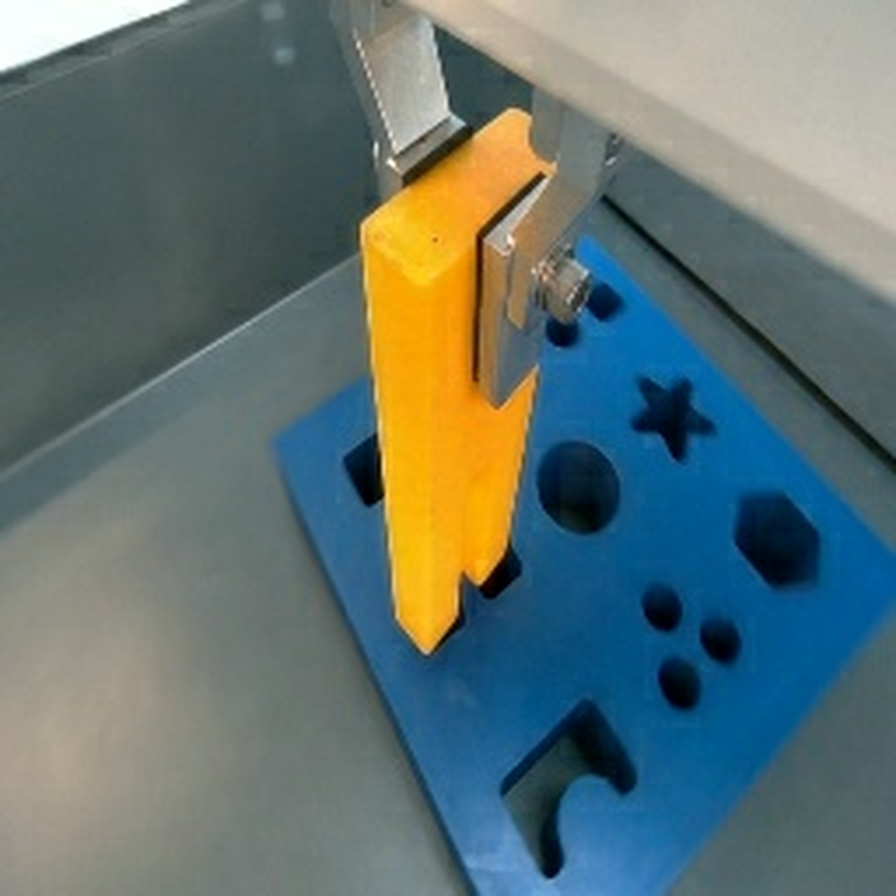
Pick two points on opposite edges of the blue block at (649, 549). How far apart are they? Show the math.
Actual size ≈ 22.9 cm
Edges: (389, 713), (795, 458)
Size in the image = √((795 − 389)² + (713 − 458)²) = 479 px
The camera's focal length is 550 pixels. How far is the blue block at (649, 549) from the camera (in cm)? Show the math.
Depth = focal length × actual size / size in the image = 550 × 22.9 / 479 = 26.3 cm
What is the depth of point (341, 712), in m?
0.279
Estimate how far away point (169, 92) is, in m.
0.320
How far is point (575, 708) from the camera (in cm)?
23.5
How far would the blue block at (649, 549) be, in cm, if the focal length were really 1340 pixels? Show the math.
Depth = focal length × actual size / size in the image = 1340 × 22.9 / 479 = 64.1 cm
